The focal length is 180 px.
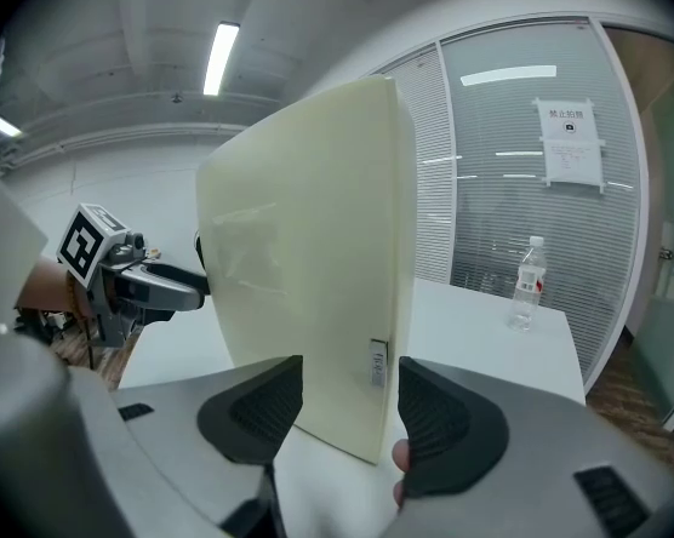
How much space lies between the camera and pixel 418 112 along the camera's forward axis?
3.322ft

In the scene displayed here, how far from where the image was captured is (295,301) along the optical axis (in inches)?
4.93

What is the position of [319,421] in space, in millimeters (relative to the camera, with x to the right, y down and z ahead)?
(-20, 155, 155)

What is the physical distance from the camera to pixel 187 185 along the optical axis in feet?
9.07

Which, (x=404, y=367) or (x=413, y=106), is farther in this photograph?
(x=413, y=106)

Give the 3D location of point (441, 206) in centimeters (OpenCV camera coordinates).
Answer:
(67.6, -41.1, 105.8)

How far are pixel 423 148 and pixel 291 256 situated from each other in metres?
1.40

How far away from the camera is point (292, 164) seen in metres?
0.10

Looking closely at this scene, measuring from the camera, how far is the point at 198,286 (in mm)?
231

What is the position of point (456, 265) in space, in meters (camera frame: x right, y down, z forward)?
(0.773, -0.023, 1.057)

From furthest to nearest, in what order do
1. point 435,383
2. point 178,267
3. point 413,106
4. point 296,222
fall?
point 413,106, point 178,267, point 296,222, point 435,383

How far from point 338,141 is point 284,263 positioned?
8.2 cm

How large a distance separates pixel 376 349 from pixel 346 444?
5.41 inches

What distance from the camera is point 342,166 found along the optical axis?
0.299ft

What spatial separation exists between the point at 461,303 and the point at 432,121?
1225 mm

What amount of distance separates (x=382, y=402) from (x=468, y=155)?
4.288 ft

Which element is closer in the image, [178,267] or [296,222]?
[296,222]

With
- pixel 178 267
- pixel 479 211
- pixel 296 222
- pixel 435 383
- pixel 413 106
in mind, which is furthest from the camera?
pixel 413 106

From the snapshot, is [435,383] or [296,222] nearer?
[435,383]

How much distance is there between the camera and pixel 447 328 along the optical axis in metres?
0.38

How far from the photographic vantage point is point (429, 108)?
0.94 m

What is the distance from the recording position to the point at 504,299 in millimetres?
482

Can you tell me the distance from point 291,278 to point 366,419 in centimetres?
12.6
